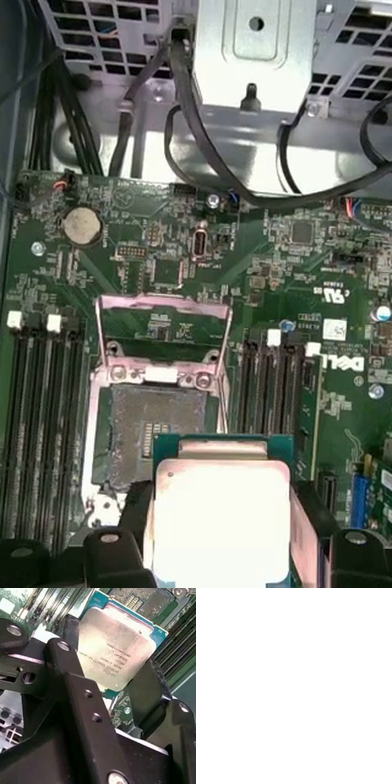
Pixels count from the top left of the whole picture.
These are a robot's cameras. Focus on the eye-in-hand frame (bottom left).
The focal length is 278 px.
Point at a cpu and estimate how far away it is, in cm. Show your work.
Position in the image: (118, 648)
Opposite edges: (78, 627), (142, 665)
Size in the image = √((142 − 78)² + (665 − 627)²) = 74 px
True size ≈ 4.2 cm
Depth = focal length × true size / size in the image = 278 × 4.2 / 74 = 15.8 cm
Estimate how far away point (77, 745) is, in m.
0.073
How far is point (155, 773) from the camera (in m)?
0.085
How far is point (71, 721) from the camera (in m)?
0.079
